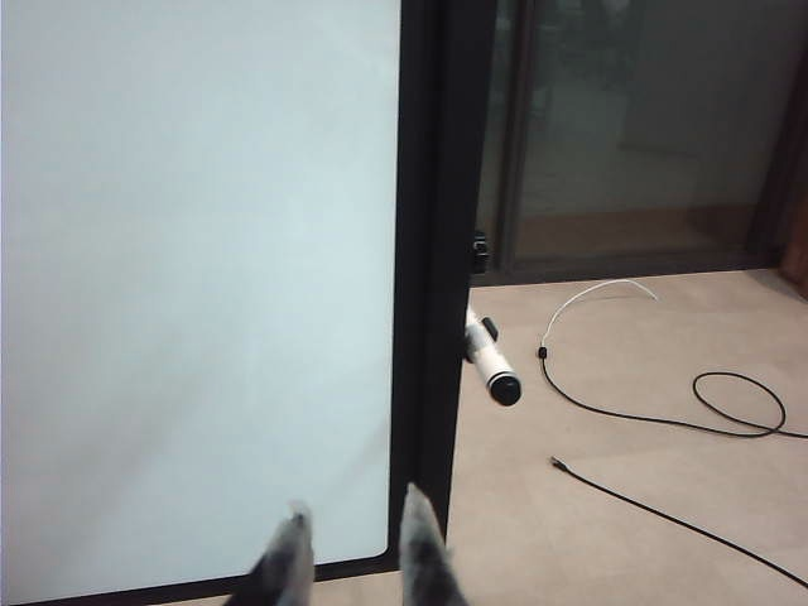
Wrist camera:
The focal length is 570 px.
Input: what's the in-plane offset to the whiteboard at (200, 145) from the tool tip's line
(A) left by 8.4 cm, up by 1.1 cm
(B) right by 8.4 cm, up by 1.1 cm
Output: A
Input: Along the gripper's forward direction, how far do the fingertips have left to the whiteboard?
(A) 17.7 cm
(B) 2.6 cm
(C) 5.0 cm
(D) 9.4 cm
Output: A
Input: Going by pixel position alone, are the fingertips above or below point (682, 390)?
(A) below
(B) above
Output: A
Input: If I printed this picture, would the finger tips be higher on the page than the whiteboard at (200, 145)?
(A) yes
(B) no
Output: B
